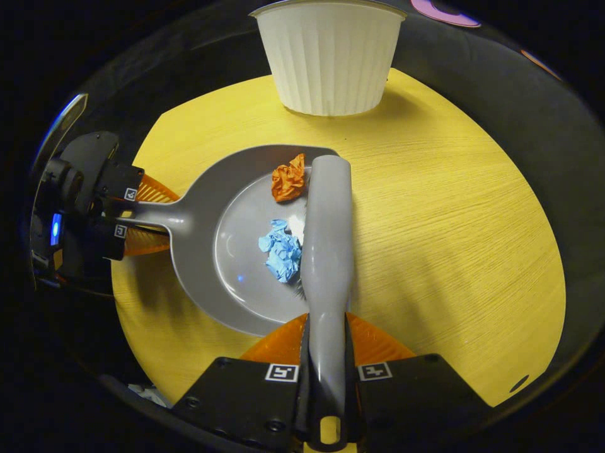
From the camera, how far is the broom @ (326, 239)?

About 5 in

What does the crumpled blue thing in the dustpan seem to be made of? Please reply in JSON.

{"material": "paper"}

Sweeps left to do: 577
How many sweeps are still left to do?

577 sweeps

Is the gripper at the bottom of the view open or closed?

Closed around a grey handle

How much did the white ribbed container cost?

I can't tell the price of the white container from a photo.

